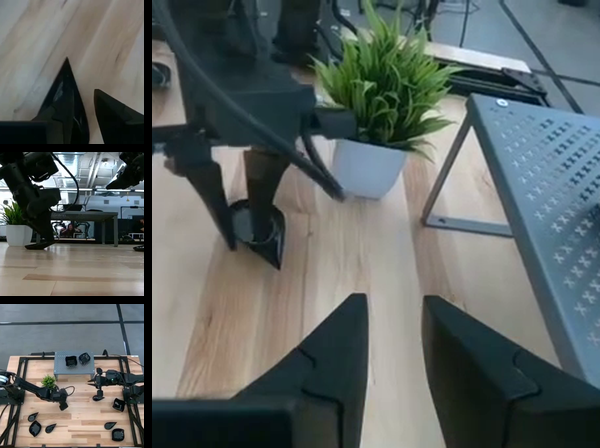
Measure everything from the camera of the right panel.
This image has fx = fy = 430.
> How far in front of the end effector tip, along its axis, is the teardrop plate at (258, 232)? (Unit: centimeters) Answer in JSON.
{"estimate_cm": 22.9}
> Relative to my fingertips, how far to the side is the teardrop plate at (258, 232)? (Unit: centimeters) Answer in JSON. Use signs: + is left.
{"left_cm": 8.7}
